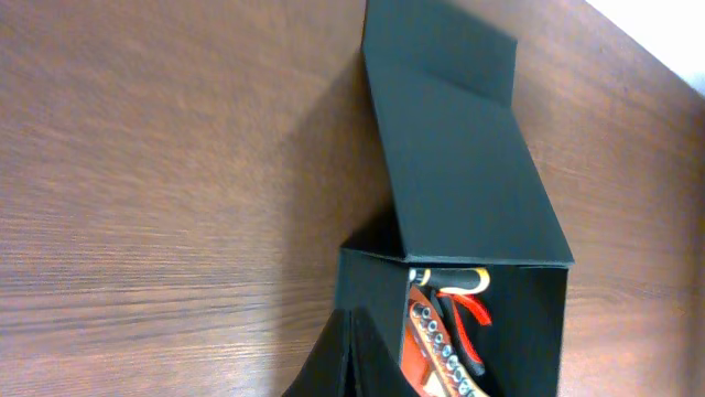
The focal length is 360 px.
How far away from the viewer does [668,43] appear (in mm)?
578

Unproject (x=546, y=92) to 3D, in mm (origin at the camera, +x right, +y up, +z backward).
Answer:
(239, 133, -439)

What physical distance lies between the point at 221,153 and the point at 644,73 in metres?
0.70

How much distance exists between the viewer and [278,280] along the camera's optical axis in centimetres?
26.3

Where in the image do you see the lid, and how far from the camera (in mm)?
(463, 145), 311 mm

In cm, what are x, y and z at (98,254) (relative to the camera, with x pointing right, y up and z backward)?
(-14.8, -3.2, -20.5)

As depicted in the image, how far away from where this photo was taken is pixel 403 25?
319 millimetres

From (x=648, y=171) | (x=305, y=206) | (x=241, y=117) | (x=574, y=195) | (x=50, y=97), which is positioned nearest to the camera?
(x=50, y=97)

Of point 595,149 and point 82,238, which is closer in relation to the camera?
point 82,238

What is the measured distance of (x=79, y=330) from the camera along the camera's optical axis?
20.1 centimetres

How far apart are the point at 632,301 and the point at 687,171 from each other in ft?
1.07

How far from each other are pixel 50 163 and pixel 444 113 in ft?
0.93

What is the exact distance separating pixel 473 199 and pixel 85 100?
0.26 m

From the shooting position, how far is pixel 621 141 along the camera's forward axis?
21.62 inches

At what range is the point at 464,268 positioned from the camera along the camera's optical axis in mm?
302

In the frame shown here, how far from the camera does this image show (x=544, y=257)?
0.974 feet

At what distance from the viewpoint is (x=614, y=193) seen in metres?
0.54

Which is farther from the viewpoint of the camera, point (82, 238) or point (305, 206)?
point (305, 206)
